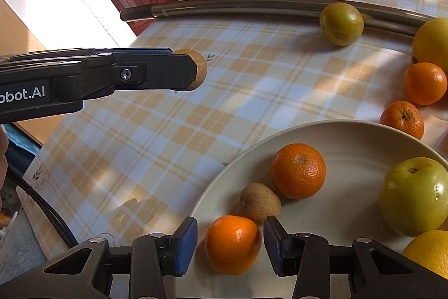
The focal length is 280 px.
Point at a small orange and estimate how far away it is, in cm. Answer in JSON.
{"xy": [233, 239], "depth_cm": 13.7}
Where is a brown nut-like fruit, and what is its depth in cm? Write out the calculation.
Pixel: (259, 202)
Edges: (241, 204), (280, 200)
Span in pixels = sqrt((280 - 241)^2 + (204 - 200)^2) = 39 px
Real span ≈ 2.5 cm
Distance = focal length * real span / span in pixels = 280 * 2.5 / 39 = 17.9 cm
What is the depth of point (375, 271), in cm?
6.5
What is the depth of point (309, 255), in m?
0.082
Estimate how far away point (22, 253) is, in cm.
27.3
